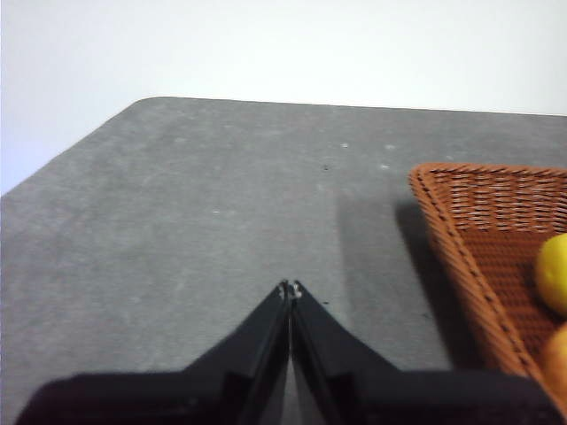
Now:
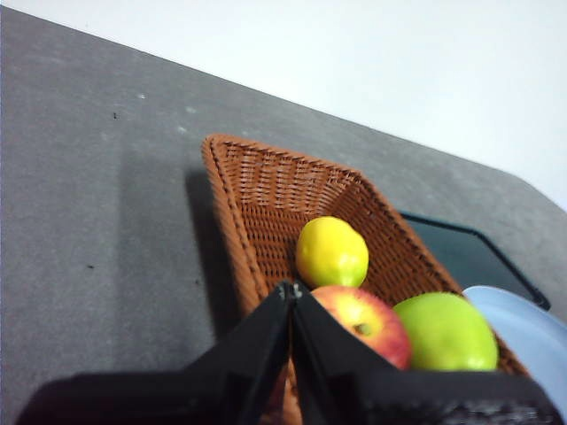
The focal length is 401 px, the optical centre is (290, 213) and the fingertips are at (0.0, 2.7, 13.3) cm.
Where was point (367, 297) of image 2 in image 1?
out of view
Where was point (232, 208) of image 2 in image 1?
[453, 236]
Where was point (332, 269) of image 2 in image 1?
out of view
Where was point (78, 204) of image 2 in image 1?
[308, 248]
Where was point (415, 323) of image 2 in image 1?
out of view
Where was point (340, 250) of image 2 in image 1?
out of view
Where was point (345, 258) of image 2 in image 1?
out of view
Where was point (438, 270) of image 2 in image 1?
out of view
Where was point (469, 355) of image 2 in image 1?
out of view
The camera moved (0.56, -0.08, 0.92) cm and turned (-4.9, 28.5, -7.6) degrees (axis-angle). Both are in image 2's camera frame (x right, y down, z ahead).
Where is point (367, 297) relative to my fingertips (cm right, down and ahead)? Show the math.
Match in image 1: out of view, so can't triangulate
Depth ≈ 23.9 cm
Right of the camera = (x - centre x) · depth / focal length = (367 - 290) · 23.9 / 401 = 4.6 cm
Down from the camera = (y - centre y) · depth / focal length = (297 - 213) · 23.9 / 401 = 5.0 cm
From the fingertips = (right, down, depth) - fingertips = (4.6, 5.0, 23.9) - (0.0, 2.7, 13.3) = (4.6, 2.3, 10.6) cm
Between the fingers? no
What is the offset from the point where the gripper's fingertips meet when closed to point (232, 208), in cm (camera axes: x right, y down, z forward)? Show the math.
Match in image 1: (453, 236)
Lens distortion: small, but the shift is too small to rely on once the turn is undone
Depth ≈ 28.1 cm
Right of the camera = (x - centre x) · depth / focal length = (232 - 290) · 28.1 / 401 = -4.1 cm
Down from the camera = (y - centre y) · depth / focal length = (208 - 213) · 28.1 / 401 = -0.4 cm
From the fingertips = (right, down, depth) - fingertips = (-4.1, -0.4, 28.1) - (0.0, 2.7, 13.3) = (-4.1, -3.1, 14.8) cm
Between the fingers? no
